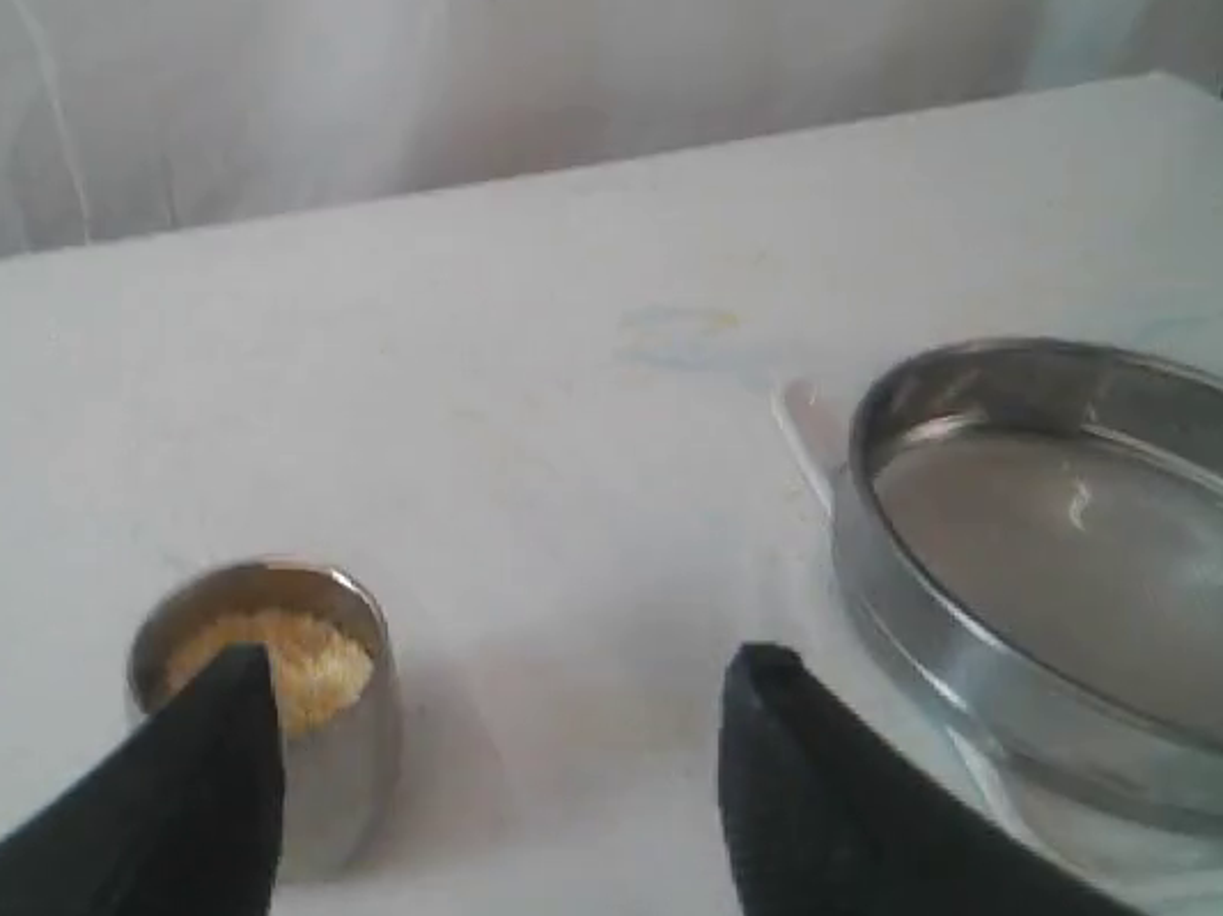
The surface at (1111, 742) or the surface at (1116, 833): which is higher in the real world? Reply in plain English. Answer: It's the surface at (1111, 742).
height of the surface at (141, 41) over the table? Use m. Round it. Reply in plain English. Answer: It's 0.08 metres up.
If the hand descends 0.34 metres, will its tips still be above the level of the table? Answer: no
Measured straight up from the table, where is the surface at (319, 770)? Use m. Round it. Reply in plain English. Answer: Its height is 0.06 metres.
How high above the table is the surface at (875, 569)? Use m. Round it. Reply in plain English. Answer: It's 0.04 metres up.
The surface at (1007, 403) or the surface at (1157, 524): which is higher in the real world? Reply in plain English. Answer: It's the surface at (1007, 403).
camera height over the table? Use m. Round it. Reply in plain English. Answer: It's 0.30 metres up.
